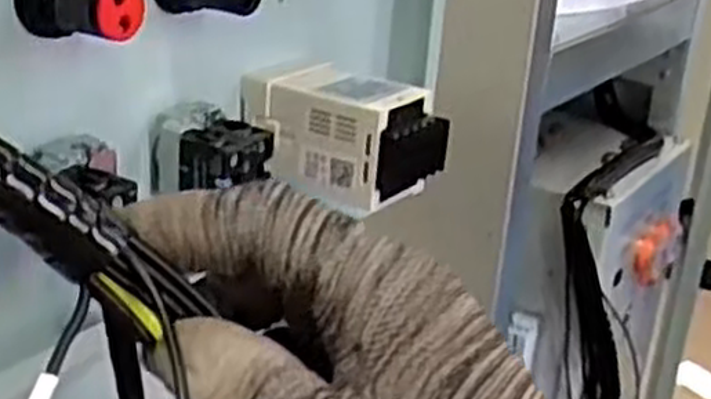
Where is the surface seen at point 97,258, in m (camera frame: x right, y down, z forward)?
(-0.061, 0.014, 0.239)

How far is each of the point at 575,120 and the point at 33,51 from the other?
2.918ft

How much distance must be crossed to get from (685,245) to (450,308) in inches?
40.54

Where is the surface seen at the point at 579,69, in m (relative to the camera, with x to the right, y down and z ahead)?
(0.186, -0.108, 0.873)

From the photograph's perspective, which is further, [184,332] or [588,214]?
[588,214]

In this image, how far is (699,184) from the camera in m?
1.198

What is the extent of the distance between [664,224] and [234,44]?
0.789m

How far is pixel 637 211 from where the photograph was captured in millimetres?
1079

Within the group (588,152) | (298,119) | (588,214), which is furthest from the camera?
(588,152)

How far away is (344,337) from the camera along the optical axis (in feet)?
0.771

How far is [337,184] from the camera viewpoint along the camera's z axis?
17.54 inches

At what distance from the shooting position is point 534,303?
101.9 cm

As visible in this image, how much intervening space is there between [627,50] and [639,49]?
39 mm

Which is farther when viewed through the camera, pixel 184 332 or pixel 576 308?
pixel 576 308

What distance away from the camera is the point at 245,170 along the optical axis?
0.403 metres

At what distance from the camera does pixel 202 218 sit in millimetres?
243

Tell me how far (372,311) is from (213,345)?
1.51 inches

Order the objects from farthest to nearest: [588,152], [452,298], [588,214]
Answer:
1. [588,152]
2. [588,214]
3. [452,298]

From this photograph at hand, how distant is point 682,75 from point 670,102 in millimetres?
32

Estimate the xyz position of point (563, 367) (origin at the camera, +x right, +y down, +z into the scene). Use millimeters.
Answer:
(208, 168, 1028)

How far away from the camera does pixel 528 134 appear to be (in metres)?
0.816

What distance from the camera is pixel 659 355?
4.189ft
